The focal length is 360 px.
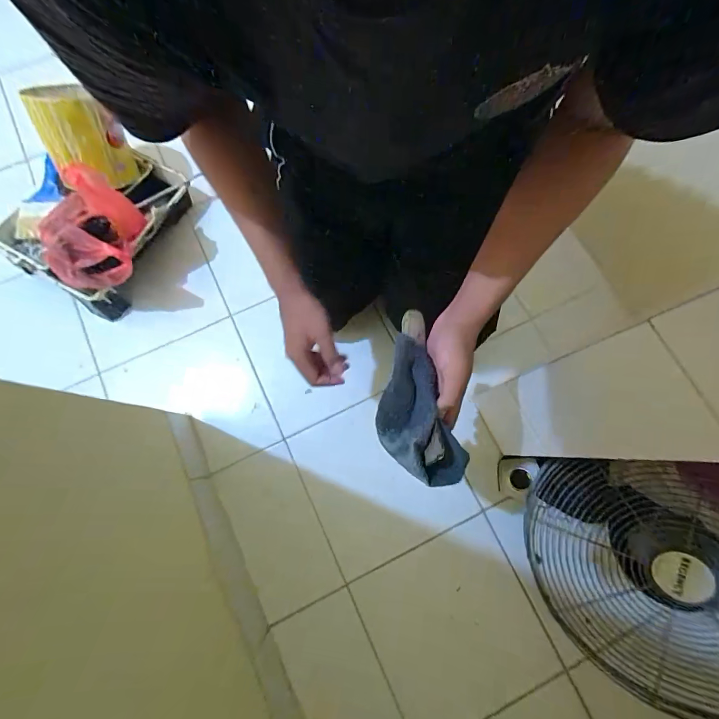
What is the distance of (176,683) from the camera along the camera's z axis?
1.928 ft

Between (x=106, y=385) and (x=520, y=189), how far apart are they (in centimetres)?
84.2

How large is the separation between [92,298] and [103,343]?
3.97 inches

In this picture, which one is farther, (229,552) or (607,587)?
(229,552)

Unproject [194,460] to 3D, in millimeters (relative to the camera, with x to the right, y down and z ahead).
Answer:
(-326, 198, 717)

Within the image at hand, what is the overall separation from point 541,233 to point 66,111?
84.7 centimetres

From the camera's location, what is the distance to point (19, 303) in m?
1.07

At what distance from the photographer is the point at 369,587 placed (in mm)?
702

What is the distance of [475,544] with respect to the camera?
2.363 feet

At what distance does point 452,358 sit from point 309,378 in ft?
0.64

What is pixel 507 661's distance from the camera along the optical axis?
65.7 centimetres

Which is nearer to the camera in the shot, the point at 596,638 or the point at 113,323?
the point at 596,638

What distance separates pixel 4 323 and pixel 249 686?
1.10m

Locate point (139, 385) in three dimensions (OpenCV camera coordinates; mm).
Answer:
(-470, 55, 777)

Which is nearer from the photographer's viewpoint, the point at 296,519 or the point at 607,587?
the point at 607,587

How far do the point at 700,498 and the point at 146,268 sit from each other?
3.708 ft

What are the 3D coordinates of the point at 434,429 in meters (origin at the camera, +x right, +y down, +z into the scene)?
(0.080, 0.075, 0.388)

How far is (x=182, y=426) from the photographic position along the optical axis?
0.72 meters

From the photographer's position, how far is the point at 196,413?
2.452ft

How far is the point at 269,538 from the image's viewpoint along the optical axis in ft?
2.40

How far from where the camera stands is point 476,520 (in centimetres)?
73.1
